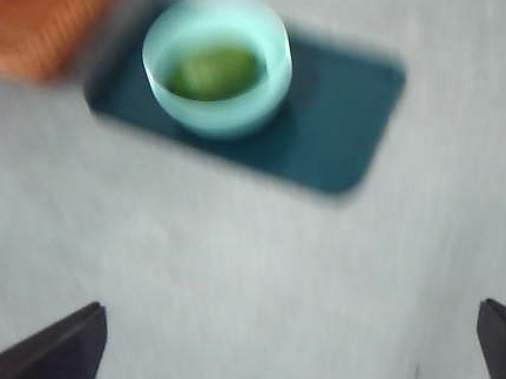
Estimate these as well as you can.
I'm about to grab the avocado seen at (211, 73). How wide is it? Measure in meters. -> Around 0.046 m across.
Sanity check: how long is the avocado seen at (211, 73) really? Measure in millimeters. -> 75 mm or so.
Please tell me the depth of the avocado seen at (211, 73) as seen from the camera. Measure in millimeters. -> Depth: 433 mm.
